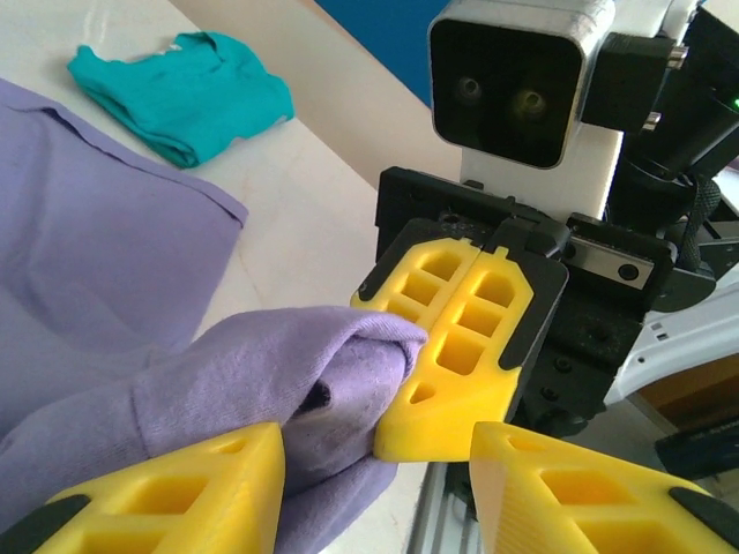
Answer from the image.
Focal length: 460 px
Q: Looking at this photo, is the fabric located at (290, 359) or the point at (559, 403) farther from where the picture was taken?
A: point at (559, 403)
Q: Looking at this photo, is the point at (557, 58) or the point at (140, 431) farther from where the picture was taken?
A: point at (557, 58)
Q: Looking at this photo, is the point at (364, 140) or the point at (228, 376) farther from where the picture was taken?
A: point at (364, 140)
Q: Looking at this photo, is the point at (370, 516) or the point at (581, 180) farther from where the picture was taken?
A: point at (370, 516)
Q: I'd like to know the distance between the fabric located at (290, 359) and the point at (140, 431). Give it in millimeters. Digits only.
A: 31
